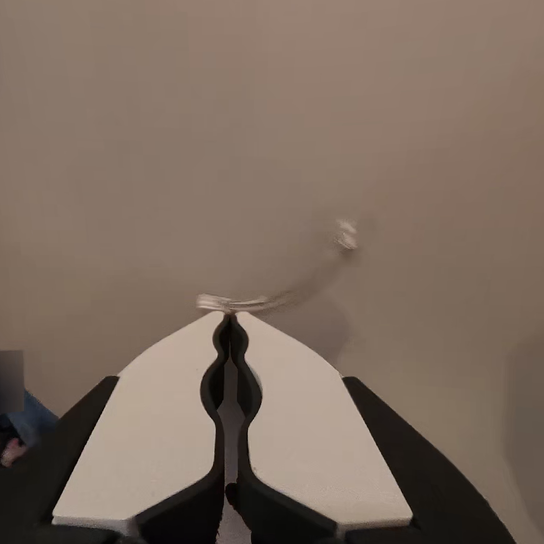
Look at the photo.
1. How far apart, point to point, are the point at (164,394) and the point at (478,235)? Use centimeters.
11.1 centimeters
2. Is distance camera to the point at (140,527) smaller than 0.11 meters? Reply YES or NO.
YES
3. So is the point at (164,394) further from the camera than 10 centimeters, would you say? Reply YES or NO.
NO
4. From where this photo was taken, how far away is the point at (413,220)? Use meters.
0.136 meters
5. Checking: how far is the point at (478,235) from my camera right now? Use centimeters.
13.5 centimeters
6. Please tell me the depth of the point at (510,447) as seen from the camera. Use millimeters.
143 millimeters
